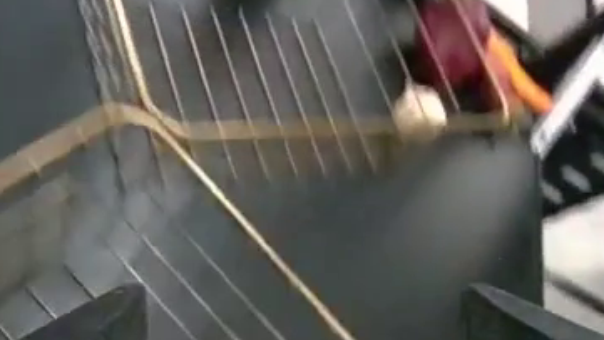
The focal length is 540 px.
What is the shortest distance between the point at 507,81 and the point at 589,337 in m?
0.612

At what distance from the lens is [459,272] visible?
0.498 metres

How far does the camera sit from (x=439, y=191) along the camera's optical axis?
0.532m

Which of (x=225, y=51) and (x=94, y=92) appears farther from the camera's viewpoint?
(x=225, y=51)

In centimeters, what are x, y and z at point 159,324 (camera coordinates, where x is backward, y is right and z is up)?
(-33.2, -9.0, -9.8)

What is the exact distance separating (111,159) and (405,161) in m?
0.279

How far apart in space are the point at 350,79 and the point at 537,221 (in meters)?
0.258

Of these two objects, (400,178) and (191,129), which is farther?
(400,178)

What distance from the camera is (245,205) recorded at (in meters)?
0.405

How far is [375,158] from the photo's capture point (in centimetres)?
50.4

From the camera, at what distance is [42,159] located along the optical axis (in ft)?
0.706

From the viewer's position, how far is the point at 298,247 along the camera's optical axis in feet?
1.365

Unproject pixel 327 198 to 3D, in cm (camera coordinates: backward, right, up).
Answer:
(-45.2, 2.0, -2.4)

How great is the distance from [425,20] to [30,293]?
501 mm

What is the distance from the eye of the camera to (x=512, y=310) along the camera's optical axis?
0.300ft

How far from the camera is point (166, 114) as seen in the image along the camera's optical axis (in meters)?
0.403

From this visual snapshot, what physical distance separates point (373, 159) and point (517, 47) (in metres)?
0.337

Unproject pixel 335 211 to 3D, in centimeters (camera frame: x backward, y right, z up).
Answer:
(-45.2, 2.7, -3.5)

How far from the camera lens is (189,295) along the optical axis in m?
0.351

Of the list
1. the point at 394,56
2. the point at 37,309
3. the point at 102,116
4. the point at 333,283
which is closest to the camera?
the point at 102,116

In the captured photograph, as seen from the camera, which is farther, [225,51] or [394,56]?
[394,56]

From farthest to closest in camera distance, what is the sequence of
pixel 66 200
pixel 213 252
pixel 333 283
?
pixel 333 283
pixel 213 252
pixel 66 200

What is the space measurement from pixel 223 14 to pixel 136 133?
0.156 meters
